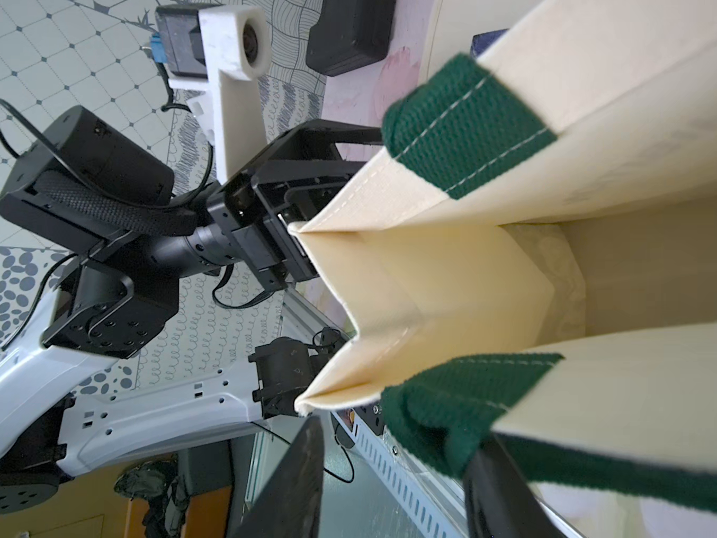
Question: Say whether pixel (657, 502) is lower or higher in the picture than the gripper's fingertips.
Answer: lower

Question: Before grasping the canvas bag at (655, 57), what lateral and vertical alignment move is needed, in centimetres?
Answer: right: 4.6, up: 8.5

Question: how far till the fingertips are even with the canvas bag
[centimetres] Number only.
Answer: 0.5

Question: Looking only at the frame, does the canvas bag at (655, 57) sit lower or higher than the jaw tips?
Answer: higher

